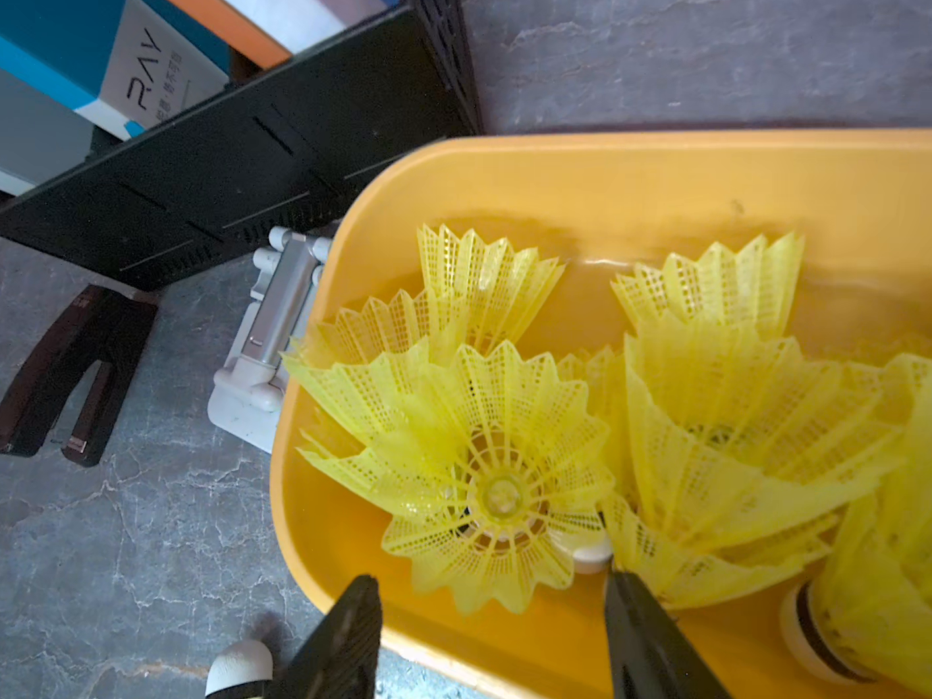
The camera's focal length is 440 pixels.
Would you say the stapler at pixel [101, 329] is left or right of the gripper? left
Would you say the black rack at pixel [272, 155] is left or right of the gripper? left
how far away is the black rack at pixel [272, 155] from the camera in this shot ~21.8cm
How far ahead, along the approach direction, is the stapler at pixel [101, 329] from the gripper fingers? ~18.6cm
